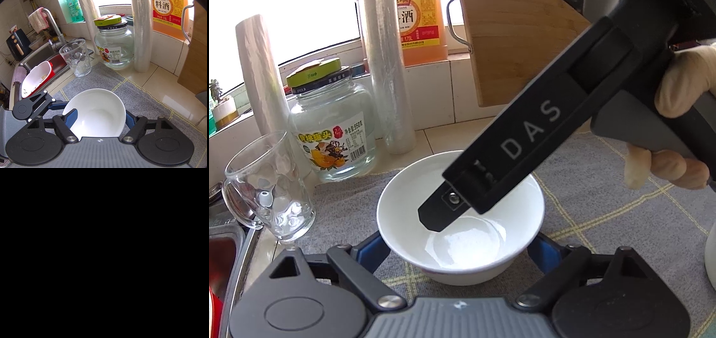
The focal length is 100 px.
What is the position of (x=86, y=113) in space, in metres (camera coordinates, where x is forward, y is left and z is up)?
(0.164, 0.024, -0.044)

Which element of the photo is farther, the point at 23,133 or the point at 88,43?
the point at 88,43

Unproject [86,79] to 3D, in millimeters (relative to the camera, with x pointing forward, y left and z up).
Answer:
(283, 41, 27)

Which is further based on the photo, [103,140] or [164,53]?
[164,53]

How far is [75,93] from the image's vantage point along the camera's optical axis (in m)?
0.259

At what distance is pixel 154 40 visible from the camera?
0.703 feet

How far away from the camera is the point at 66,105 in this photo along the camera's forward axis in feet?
0.516

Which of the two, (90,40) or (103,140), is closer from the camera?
(103,140)

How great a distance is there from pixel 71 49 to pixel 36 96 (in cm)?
17.8

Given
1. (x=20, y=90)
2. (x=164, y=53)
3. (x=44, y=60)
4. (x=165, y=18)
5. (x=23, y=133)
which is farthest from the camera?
(x=44, y=60)

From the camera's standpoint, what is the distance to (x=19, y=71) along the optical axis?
0.538 metres

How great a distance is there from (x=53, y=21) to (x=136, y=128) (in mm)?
535

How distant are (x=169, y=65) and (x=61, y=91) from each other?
332mm

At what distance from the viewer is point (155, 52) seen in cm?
23.8

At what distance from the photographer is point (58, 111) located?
0.236 m

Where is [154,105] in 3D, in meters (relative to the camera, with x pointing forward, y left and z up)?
(0.186, -0.119, -0.036)

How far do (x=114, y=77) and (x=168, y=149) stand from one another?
23.5cm

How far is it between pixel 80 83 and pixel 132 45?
7.13 inches

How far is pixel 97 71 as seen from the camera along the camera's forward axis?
0.297 m

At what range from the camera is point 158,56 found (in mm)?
236

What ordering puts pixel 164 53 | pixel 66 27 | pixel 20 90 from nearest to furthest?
1. pixel 164 53
2. pixel 20 90
3. pixel 66 27

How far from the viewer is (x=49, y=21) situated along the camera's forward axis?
14.25 inches

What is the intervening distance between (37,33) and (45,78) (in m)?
1.038
